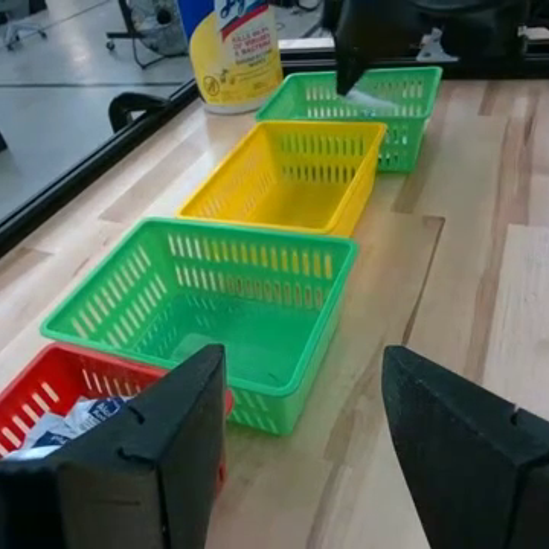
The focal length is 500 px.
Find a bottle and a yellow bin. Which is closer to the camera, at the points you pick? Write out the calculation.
Bottle: pixel (231, 25), depth ≈ 53.5 cm
Yellow bin: pixel (292, 182), depth ≈ 44.4 cm
Comparison: 44.4 < 53.5
Answer: yellow bin
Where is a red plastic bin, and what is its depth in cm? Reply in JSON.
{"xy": [70, 372], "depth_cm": 26.1}
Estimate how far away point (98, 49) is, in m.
4.340
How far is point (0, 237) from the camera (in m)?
0.444
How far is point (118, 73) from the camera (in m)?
3.719
